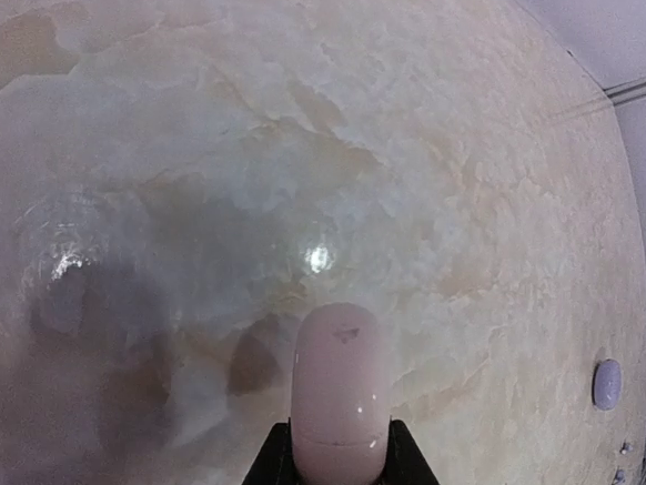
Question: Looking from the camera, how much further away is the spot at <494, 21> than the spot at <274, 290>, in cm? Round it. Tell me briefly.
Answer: 15 centimeters farther.

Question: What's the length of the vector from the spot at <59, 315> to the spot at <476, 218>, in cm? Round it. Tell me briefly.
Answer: Somewhere around 19 centimeters.

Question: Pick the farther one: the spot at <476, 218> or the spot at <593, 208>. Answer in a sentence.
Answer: The spot at <593, 208> is more distant.

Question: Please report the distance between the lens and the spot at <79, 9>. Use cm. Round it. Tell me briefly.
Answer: Roughly 10 centimeters.

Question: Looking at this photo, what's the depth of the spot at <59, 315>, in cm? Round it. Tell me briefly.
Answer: 9 centimeters.

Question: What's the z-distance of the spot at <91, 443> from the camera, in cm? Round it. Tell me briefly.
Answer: About 9 centimeters from the camera.

